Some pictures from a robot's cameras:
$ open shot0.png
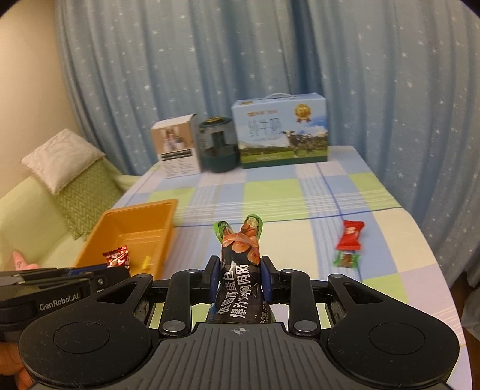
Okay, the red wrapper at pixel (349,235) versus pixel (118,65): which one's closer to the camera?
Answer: red wrapper at pixel (349,235)
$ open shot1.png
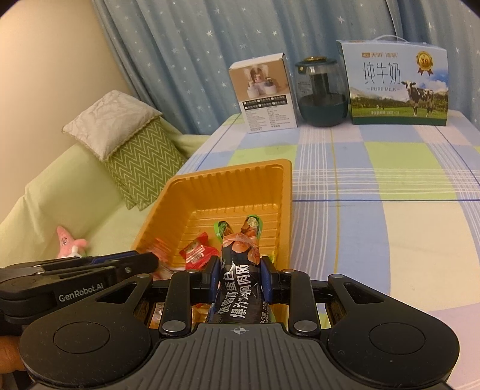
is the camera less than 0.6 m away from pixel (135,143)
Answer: No.
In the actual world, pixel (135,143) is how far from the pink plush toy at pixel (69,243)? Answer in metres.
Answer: 0.651
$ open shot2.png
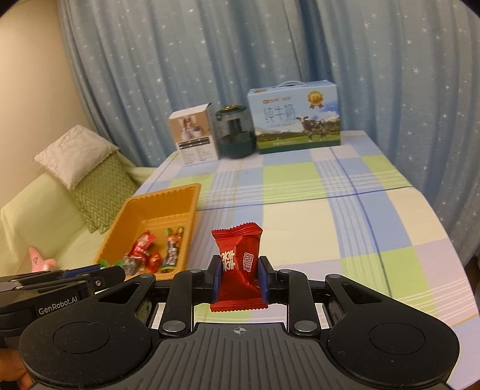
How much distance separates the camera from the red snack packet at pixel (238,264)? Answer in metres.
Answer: 0.130
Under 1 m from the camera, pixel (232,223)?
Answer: Yes.
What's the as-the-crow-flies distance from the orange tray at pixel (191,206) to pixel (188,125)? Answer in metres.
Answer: 0.359
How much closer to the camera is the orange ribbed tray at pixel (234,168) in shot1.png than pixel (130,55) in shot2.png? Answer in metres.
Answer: 0.641
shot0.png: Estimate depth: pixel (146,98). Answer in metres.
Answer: 1.012
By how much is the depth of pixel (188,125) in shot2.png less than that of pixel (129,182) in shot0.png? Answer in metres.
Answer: 0.596
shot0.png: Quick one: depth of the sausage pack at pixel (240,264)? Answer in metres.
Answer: 0.128
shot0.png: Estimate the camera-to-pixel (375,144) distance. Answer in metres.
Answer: 0.734
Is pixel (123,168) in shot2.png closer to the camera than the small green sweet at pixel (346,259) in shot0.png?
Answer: No.
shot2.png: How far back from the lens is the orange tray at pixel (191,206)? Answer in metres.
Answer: 0.460
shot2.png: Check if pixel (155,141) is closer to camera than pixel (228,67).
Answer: No.
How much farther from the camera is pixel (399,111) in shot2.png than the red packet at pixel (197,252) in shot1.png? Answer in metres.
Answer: 0.363
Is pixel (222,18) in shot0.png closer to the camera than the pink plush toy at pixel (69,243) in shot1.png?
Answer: Yes.
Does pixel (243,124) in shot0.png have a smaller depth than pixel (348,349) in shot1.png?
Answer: No.
